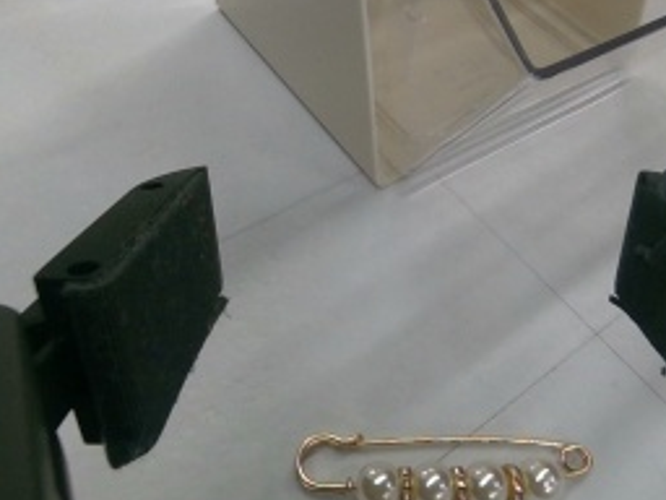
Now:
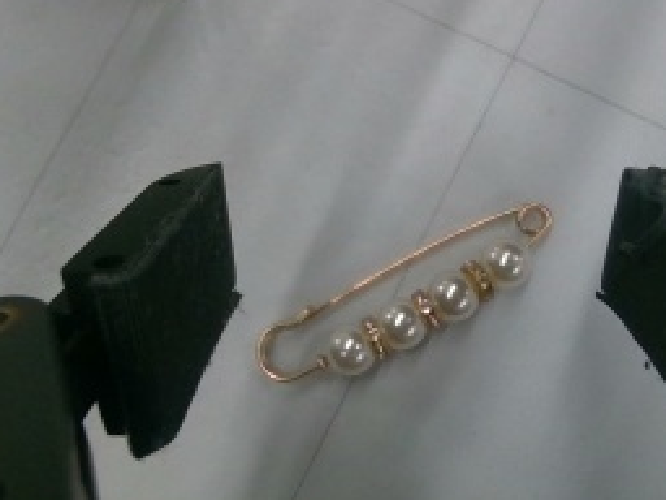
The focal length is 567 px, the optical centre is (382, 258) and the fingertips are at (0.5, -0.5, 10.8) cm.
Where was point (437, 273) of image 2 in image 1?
[479, 460]
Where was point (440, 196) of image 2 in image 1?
[503, 406]
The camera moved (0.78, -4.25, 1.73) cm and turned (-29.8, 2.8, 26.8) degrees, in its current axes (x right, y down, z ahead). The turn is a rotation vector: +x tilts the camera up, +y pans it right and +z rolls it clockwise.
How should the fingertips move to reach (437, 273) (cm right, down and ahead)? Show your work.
Match in image 1: (479, 460)
Lens distortion: small
Without the rotation = (479, 460) rotated by (29.8, -2.8, -26.8) degrees = (459, 109)
Parallax in y = 109 − 273 = -164 px
Pixels from centre = 109 − 258 = -149 px
Depth = (focal length × move down − pixels from centre × move ahead) / parallax = (567 × (-4.25) − (-149) × 1.73) / (-164) = (-2409.75 − (-257.77)) / (-164) = -2151.98 / (-164) = 13.1 cm
Right of the camera = (x − centre x) × depth / focal length = (437 − 382) × 13.1 / 567 = 1.3 cm
Down from the camera = (y − centre y) × depth / focal length = (273 − 258) × 13.1 / 567 = 0.3 cm
From the fingertips = (right, down, depth) − fingertips = (1.3, 0.3, 13.1) − (0.5, -0.5, 10.8) = (0.8, 0.8, 2.3) cm
Between the fingers? no
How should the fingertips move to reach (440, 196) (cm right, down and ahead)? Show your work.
Match in image 1: (503, 406)
Lens distortion: small
Without the rotation = (503, 406) rotated by (29.8, -2.8, -26.8) degrees = (462, 49)
Parallax in y = 49 − 196 = -147 px
Pixels from centre = 49 − 258 = -209 px
Depth = (focal length × move down − pixels from centre × move ahead) / parallax = (567 × (-4.25) − (-209) × 1.73) / (-147) = (-2409.75 − (-361.57)) / (-147) = -2048.18 / (-147) = 13.9 cm
Right of the camera = (x − centre x) × depth / focal length = (440 − 382) × 13.9 / 567 = 1.4 cm
Down from the camera = (y − centre y) × depth / focal length = (196 − 258) × 13.9 / 567 = -1.5 cm
From the fingertips = (right, down, depth) − fingertips = (1.4, -1.5, 13.9) − (0.5, -0.5, 10.8) = (0.9, -1.0, 3.1) cm
Between the fingers? no
